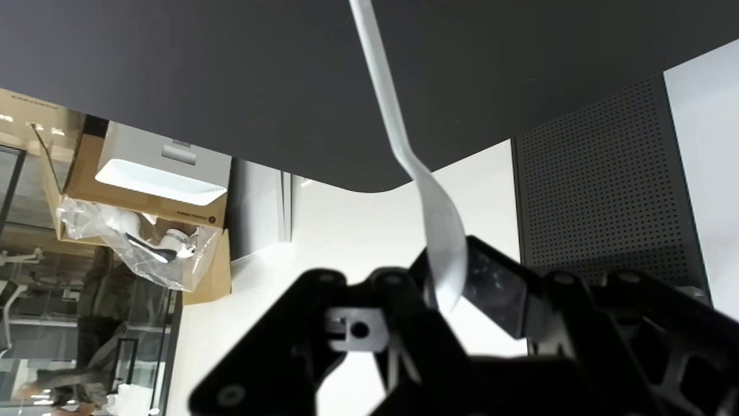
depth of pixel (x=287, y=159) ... 60.2 cm
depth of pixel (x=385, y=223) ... 135.0 cm
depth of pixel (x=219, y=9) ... 35.0 cm
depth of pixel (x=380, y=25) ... 36.0 cm
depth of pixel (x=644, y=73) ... 40.8 cm
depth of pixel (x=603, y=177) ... 83.4 cm
